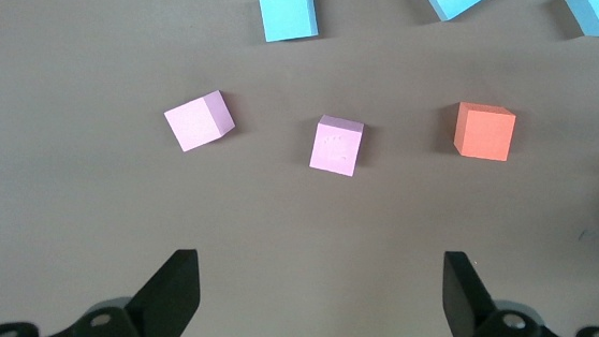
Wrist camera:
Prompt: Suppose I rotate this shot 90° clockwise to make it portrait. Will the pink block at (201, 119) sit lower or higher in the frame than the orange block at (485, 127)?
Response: higher

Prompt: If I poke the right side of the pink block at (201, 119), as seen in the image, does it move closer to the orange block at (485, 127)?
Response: no

